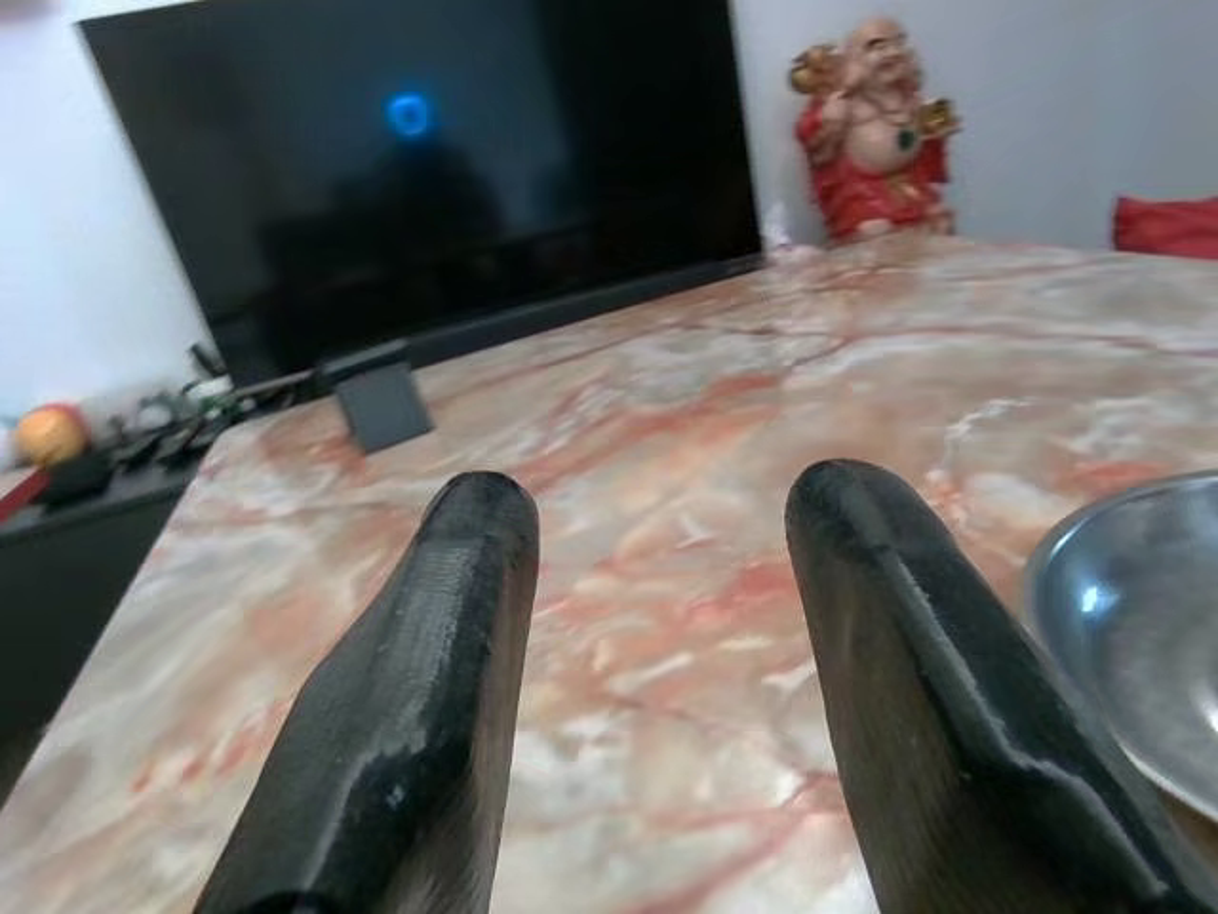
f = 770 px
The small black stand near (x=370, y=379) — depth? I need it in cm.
The small black stand near (x=370, y=379) sits 65.0 centimetres from the camera.
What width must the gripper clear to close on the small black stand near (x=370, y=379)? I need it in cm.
The width across the small black stand near (x=370, y=379) works out to 6.1 centimetres.
